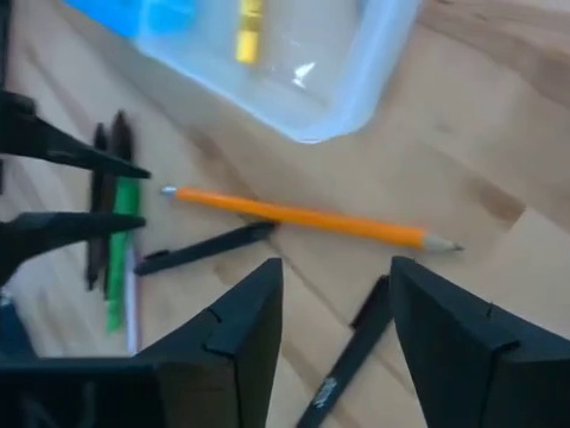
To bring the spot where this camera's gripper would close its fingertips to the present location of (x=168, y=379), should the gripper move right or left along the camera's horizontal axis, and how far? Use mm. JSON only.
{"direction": "left", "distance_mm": 28}

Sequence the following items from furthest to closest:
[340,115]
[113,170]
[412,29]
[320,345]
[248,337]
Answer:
[113,170] > [320,345] > [340,115] > [412,29] > [248,337]

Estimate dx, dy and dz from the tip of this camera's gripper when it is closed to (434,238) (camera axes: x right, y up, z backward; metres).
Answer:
(0.039, 0.009, -0.034)

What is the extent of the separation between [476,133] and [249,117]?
0.115 meters

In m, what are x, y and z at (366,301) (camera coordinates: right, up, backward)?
(0.035, -0.038, -0.165)

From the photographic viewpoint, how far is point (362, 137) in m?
0.160

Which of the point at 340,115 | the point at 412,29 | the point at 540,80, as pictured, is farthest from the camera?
the point at 340,115

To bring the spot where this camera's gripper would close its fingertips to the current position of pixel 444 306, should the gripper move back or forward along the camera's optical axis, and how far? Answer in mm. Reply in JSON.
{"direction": "back", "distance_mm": 35}

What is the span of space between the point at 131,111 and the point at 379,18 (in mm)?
203

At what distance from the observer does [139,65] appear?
0.895ft

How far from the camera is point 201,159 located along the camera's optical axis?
0.235 m

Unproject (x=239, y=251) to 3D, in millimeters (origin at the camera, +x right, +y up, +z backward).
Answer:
(-25, -21, -219)

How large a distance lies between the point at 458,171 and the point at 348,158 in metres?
0.047

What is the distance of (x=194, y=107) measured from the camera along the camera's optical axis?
236mm

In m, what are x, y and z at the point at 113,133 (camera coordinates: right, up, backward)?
(-0.125, 0.059, -0.290)

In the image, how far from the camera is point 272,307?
85mm

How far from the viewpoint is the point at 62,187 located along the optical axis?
1.243ft

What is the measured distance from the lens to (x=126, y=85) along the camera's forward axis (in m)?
0.286

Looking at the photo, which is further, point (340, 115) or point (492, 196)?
point (340, 115)

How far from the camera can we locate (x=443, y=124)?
5.39 inches

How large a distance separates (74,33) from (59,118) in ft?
0.263

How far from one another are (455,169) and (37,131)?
20.0cm

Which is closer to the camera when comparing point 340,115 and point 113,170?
point 340,115

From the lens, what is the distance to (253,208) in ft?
0.665

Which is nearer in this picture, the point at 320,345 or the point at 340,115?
the point at 340,115

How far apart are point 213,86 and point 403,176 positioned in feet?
0.412

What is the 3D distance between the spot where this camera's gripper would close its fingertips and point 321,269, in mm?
73
